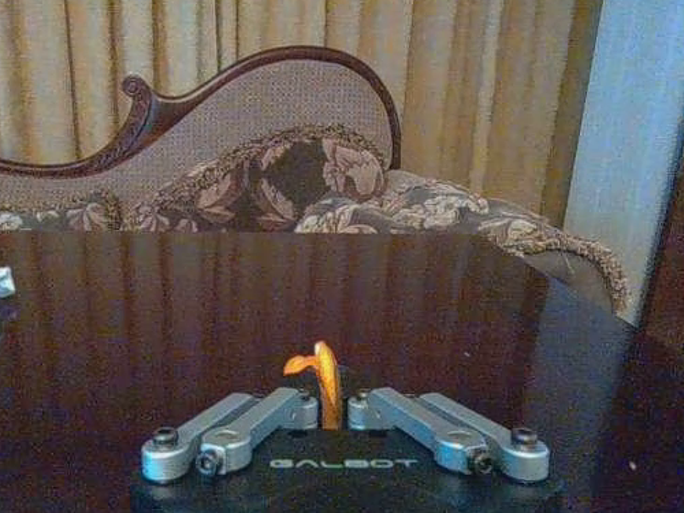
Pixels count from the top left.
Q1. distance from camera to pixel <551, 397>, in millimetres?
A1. 272 mm

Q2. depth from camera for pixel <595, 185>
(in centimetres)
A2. 191.6 cm

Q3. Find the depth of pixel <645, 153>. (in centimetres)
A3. 168.6 cm

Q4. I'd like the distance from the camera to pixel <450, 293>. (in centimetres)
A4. 39.5 cm

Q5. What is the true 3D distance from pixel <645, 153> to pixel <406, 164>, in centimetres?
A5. 90.2 cm

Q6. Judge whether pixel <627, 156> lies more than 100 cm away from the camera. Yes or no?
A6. yes

